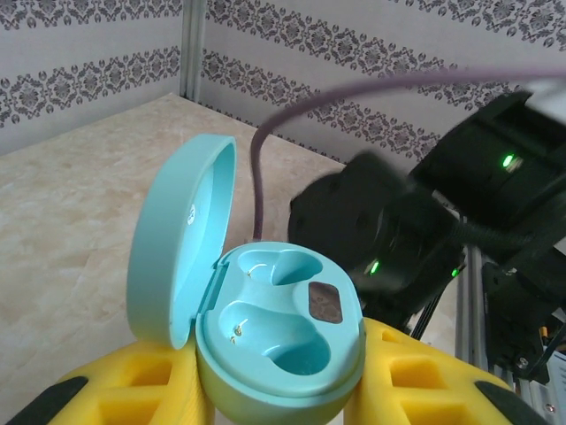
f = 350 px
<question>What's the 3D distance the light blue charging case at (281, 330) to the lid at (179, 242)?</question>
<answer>3.7cm</answer>
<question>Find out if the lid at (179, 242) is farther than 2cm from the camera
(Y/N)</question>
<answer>Y</answer>
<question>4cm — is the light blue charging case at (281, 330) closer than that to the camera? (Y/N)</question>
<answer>N</answer>
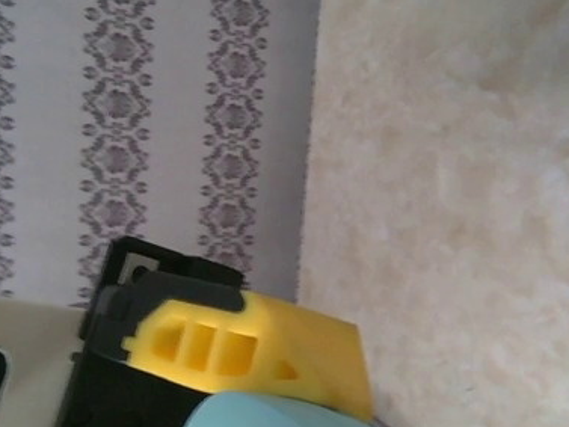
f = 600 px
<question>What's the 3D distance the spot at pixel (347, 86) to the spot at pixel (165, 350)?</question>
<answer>50.6cm</answer>
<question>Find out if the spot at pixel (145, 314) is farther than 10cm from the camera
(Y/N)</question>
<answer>Y</answer>
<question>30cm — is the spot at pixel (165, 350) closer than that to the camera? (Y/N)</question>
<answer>Y</answer>
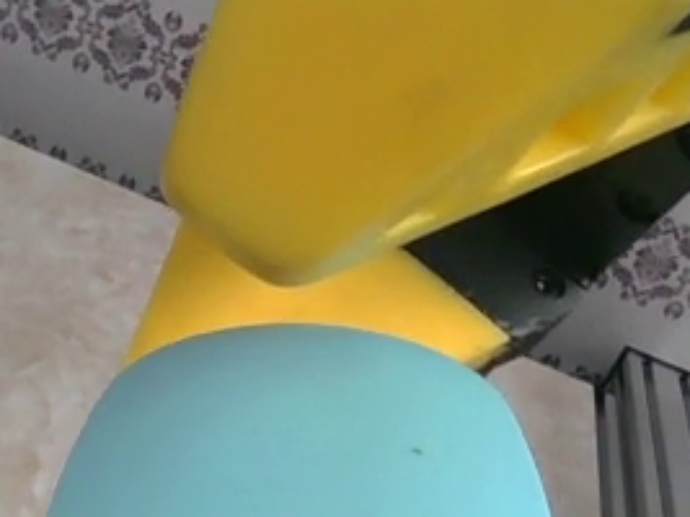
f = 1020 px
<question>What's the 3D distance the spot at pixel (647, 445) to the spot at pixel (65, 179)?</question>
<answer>42.7cm</answer>
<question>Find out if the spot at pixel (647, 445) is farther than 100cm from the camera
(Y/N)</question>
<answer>N</answer>
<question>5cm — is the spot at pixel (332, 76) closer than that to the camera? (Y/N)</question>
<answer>N</answer>
